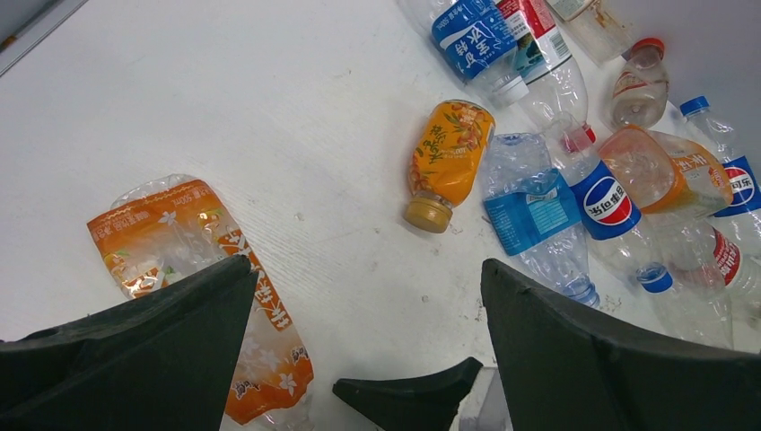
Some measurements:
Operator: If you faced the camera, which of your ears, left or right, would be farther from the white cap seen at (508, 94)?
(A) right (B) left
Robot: A
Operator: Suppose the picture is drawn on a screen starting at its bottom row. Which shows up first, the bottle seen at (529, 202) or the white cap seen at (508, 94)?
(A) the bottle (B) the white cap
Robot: A
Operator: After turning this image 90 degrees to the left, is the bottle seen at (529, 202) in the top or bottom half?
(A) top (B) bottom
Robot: A
